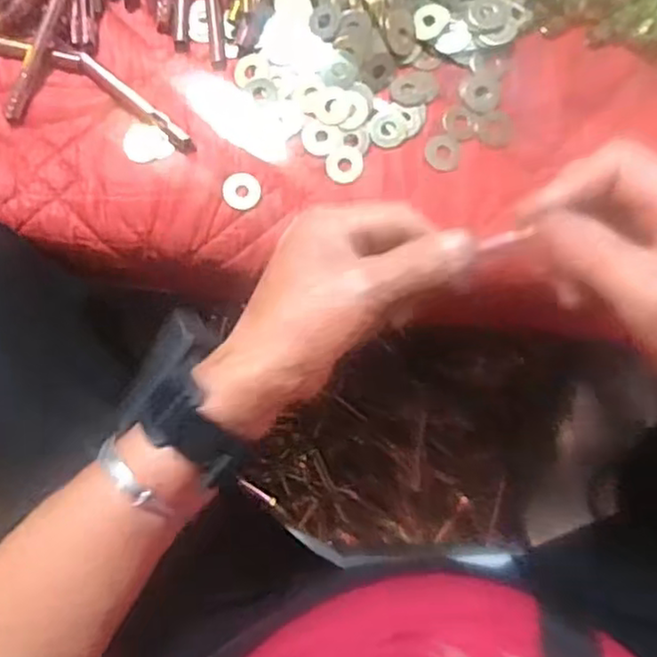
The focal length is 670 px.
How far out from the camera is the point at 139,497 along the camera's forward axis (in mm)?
302

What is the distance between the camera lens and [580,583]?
1.488 ft

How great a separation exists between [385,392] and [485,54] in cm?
39.7

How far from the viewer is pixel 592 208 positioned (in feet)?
1.039

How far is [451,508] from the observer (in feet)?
2.583

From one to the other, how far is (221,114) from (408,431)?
452 mm

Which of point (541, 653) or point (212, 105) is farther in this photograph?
point (212, 105)

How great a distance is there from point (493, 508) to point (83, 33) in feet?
2.159

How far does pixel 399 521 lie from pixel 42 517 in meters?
0.523

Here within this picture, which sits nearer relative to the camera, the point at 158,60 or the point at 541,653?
the point at 541,653

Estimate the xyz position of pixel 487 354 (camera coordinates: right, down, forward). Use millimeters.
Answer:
(164, 27, 789)

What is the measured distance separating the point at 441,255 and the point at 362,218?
40 millimetres

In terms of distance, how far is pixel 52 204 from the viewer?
0.390 metres

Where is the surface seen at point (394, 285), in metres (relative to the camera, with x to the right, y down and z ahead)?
(0.026, -0.019, 0.309)

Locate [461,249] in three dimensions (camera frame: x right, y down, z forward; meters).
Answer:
(0.057, -0.037, 0.327)

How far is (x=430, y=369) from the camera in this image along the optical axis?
76.0 centimetres

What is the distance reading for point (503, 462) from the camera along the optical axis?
0.816m

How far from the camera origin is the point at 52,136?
1.302ft

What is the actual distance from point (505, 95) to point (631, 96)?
7.1 centimetres

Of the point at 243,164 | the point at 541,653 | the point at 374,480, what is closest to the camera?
the point at 541,653

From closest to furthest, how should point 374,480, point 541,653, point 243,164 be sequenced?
1. point 541,653
2. point 243,164
3. point 374,480

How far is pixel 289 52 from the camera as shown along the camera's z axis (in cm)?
41.4
